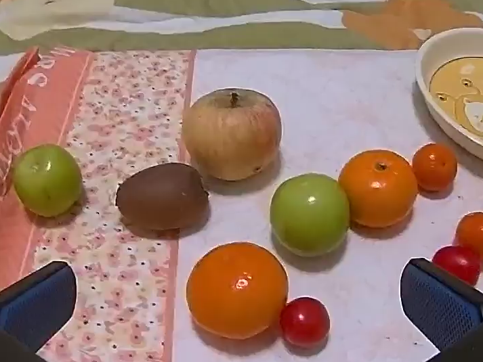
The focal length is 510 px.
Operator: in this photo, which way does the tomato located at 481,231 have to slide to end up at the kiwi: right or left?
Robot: left
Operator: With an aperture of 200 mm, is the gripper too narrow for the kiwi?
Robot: nope
